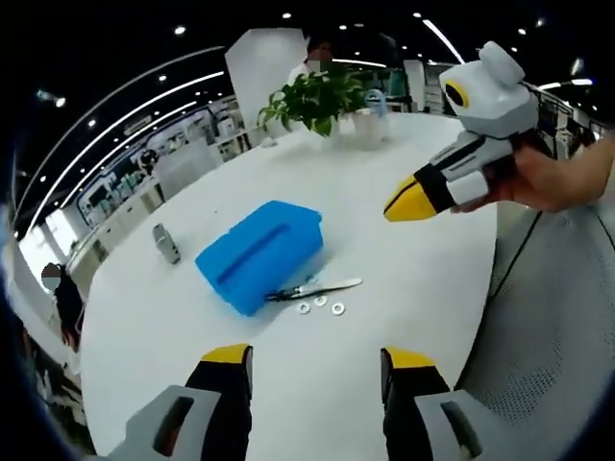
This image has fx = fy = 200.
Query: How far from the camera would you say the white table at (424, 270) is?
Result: 235 mm.
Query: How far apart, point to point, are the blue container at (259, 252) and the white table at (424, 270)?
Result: 249 mm.
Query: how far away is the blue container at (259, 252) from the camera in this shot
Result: 323 mm.
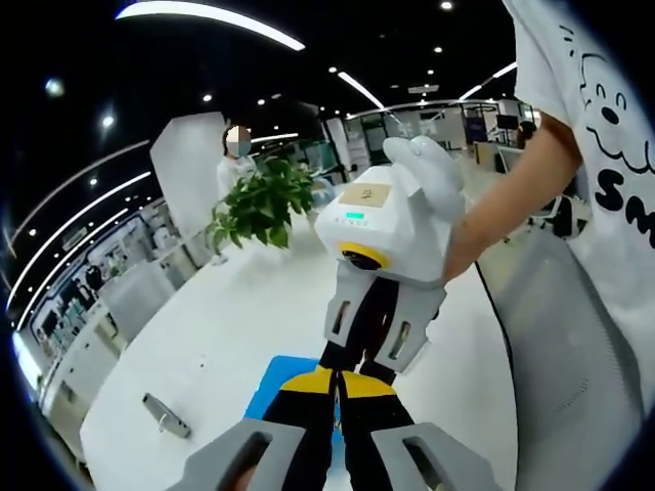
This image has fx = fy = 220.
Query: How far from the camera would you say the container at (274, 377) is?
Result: 288 mm.
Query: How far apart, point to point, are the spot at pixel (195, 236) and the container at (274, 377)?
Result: 3166 mm.
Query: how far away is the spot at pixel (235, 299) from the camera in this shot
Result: 595 mm.
